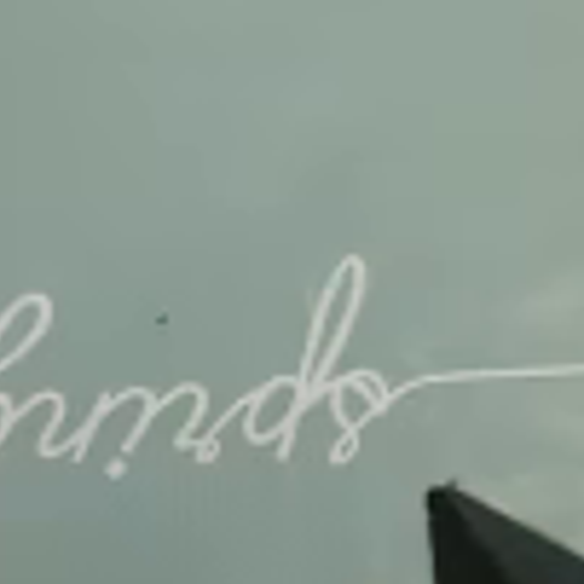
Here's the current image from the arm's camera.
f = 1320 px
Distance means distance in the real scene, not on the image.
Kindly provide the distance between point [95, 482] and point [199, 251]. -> 5.7 centimeters
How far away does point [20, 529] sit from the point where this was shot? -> 28.6 centimeters
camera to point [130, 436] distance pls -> 27.9 centimeters
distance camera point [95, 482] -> 28.3 centimeters
